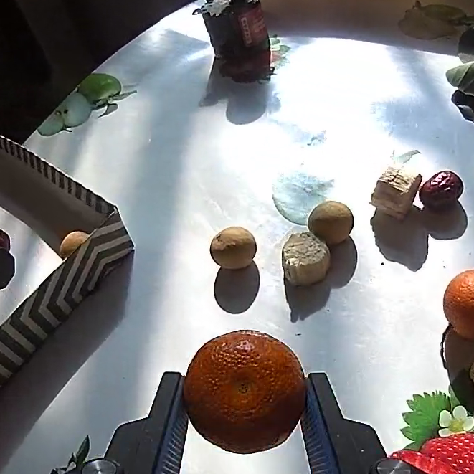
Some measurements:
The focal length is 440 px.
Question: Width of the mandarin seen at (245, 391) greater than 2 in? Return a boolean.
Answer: False

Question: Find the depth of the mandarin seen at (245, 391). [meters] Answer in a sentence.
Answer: Looking through the camera, the mandarin seen at (245, 391) is about 0.106 m away.

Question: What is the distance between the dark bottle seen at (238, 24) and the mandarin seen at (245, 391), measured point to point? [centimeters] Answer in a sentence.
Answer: The dark bottle seen at (238, 24) and the mandarin seen at (245, 391) are 36.0 cm apart.

